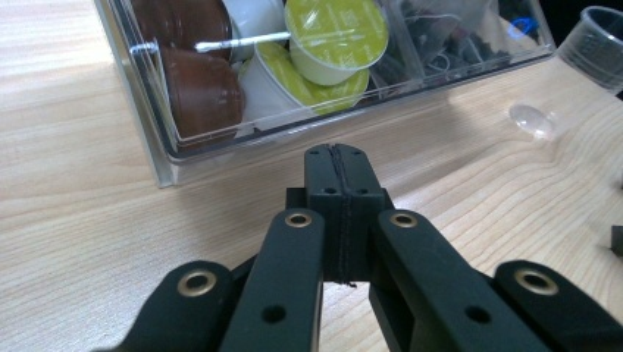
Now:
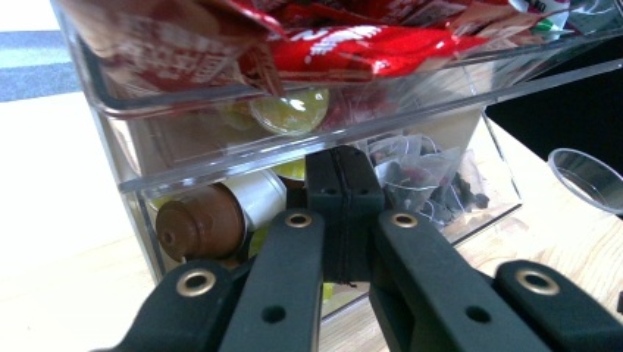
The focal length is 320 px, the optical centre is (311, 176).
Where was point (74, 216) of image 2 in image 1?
[41, 66]
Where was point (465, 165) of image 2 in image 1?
[487, 20]
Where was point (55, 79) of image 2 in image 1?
hidden
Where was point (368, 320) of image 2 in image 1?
hidden
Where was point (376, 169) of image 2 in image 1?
[387, 5]
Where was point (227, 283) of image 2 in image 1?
on the gripper
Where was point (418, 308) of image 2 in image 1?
on the gripper
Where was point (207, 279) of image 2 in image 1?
on the gripper
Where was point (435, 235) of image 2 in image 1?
on the gripper
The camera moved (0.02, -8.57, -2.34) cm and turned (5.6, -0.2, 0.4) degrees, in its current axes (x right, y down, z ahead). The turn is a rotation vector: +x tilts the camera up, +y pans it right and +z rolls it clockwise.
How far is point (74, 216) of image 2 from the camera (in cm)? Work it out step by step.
Same point in image 1: (41, 66)
Lens distortion: small
Corrected for the turn = (41, 66) rotated by (-5.6, 0.2, -0.4) degrees = (50, 102)
Shift in y = 102 - 216 = -114 px
Pixels from centre = 102 - 176 = -74 px
Depth = (focal length * move down - pixels from centre * move ahead) / shift = (320 * (-8.57) - (-74) * (-2.34)) / (-114) = (-2742.4 - 173.16) / (-114) = -2915.56 / (-114) = 25.6 cm
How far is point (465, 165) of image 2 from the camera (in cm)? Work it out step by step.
Same point in image 1: (487, 20)
Lens distortion: small
Corrected for the turn = (487, 20) rotated by (-5.6, 0.2, -0.4) degrees = (480, 56)
Shift in y = 56 - 165 = -109 px
Pixels from centre = 56 - 176 = -120 px
Depth = (focal length * move down - pixels from centre * move ahead) / shift = (320 * (-8.57) - (-120) * (-2.34)) / (-109) = (-2742.4 - 280.8) / (-109) = -3023.2 / (-109) = 27.7 cm
